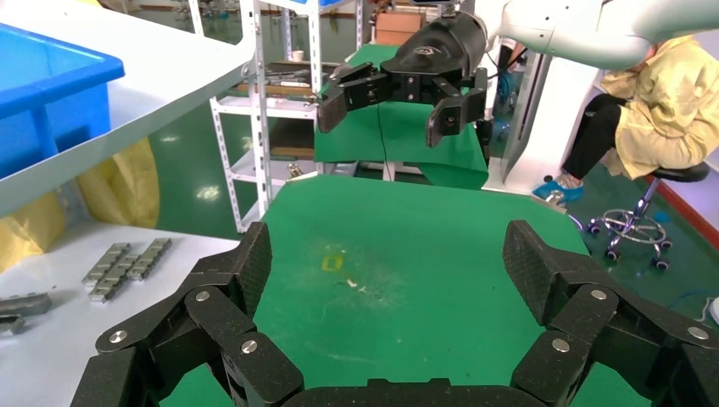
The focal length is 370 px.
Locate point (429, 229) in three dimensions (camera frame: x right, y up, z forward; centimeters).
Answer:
(12.9, -4.0, 69.0)

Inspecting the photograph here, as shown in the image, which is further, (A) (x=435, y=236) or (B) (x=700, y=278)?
(B) (x=700, y=278)

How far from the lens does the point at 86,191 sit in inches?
30.92

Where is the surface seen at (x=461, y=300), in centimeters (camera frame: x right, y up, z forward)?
(15.0, -13.8, 54.8)

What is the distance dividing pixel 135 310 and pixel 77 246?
0.25m

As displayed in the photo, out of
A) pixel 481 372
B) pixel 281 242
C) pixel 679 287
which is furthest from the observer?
pixel 679 287

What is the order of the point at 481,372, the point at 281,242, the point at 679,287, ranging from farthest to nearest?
the point at 679,287 > the point at 281,242 > the point at 481,372

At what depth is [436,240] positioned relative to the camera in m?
0.67

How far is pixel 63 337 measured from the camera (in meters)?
0.57

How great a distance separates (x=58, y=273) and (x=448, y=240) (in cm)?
72.1

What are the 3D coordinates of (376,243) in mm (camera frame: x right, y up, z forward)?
(29, -62, 646)

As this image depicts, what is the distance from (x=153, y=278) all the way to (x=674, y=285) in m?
2.21

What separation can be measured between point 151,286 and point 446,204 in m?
0.59

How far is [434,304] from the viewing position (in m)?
0.54

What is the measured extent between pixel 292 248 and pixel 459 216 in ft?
1.09

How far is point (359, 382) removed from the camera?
0.43m

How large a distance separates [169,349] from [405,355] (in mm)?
411

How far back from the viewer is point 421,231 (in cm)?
68.2

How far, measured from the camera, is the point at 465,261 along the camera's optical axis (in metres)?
0.62

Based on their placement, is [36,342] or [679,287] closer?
[36,342]

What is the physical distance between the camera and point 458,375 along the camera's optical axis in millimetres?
447

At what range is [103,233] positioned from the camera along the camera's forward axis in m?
0.78
